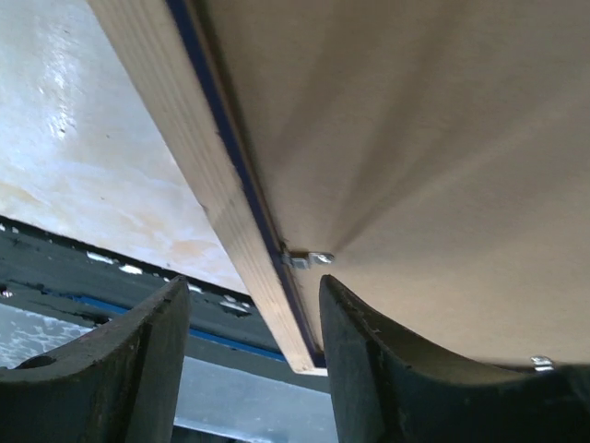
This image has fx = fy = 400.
More than 5.4 cm between the camera and the spot at [146, 72]?
A) Yes
B) No
A
Find the depth of the spot at [294, 358].
A) 45.3 cm
B) 23.8 cm
B
Report the point-to-point distance between the spot at [294, 358] and the spot at [206, 32].
A) 37.7 cm
B) 73.5 cm
C) 143.0 cm
D) 19.4 cm
D
Is the spot at [276, 252] more in the foreground than the spot at [354, 353]?
A) Yes
B) No
B
